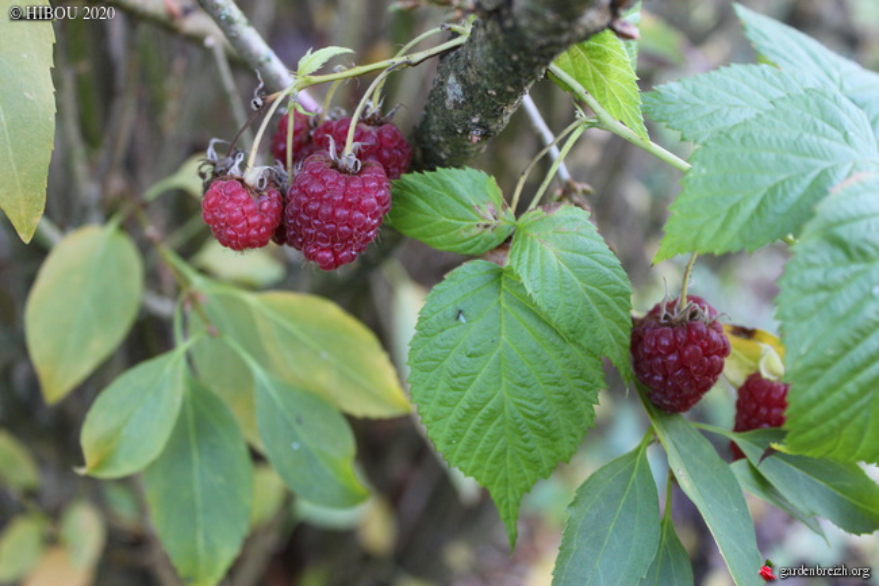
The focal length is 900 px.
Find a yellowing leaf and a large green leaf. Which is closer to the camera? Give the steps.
Yellowing leaf: pixel (81, 306), depth ≈ 23.4 cm
Large green leaf: pixel (498, 382), depth ≈ 16.8 cm
Comparison: 16.8 < 23.4
Closer to the camera: large green leaf
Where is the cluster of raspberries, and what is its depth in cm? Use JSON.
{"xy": [313, 192], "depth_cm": 16.3}
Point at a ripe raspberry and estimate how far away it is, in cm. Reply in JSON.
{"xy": [679, 352], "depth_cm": 17.4}
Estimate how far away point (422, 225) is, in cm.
17.3
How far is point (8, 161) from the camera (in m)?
0.147
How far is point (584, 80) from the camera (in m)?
0.165
